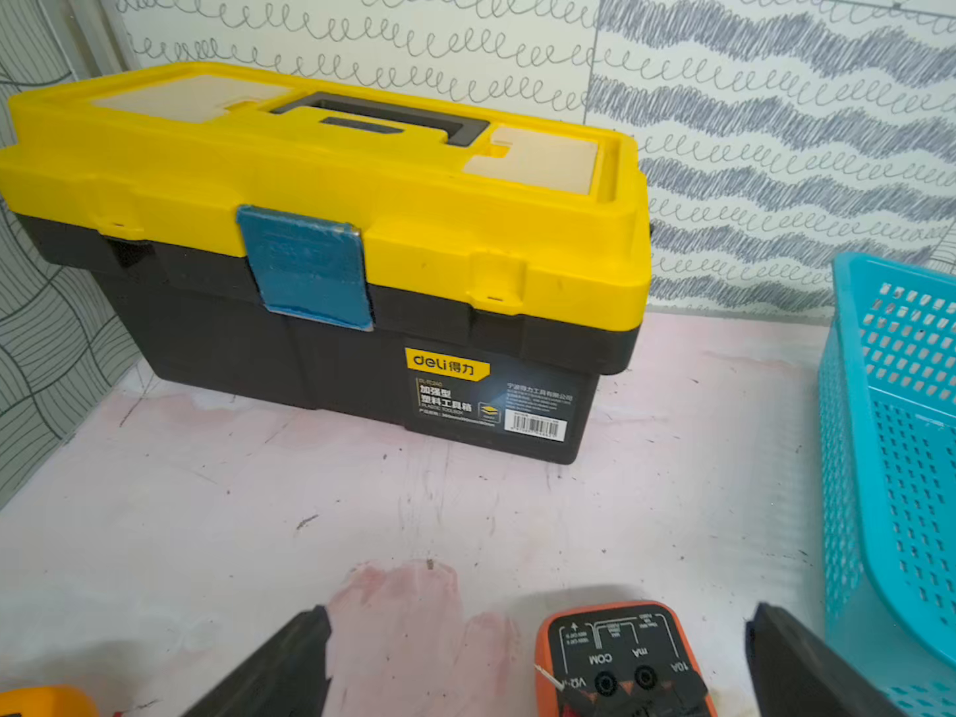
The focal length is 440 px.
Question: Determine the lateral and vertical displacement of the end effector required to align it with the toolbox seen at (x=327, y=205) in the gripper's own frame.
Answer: Left by 4.2 inches, up by 2.4 inches.

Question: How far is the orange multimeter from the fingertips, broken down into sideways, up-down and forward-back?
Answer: Right by 1.4 inches, down by 4.6 inches, forward by 2.4 inches.

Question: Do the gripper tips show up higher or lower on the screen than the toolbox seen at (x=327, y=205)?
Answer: Lower.

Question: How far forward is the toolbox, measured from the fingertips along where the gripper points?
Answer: 6.9 inches.

